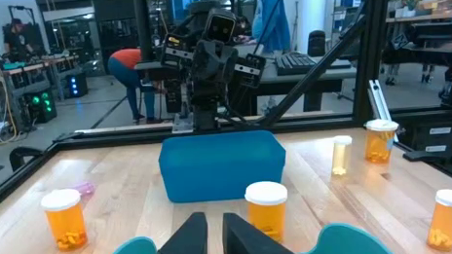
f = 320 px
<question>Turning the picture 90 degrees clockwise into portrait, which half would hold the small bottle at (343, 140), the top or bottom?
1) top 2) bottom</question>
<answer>2)</answer>
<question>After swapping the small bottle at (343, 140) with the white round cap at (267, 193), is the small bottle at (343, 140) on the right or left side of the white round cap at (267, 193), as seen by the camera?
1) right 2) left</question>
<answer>2)</answer>
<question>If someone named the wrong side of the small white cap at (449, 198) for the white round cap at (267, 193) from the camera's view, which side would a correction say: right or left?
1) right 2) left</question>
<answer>2)</answer>
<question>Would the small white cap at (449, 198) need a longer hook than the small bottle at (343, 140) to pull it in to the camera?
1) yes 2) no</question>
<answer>2)</answer>
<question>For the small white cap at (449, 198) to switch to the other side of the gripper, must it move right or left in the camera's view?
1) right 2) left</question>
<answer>2)</answer>
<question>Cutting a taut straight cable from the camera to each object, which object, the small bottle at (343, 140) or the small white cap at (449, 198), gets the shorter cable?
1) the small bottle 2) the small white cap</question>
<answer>2)</answer>
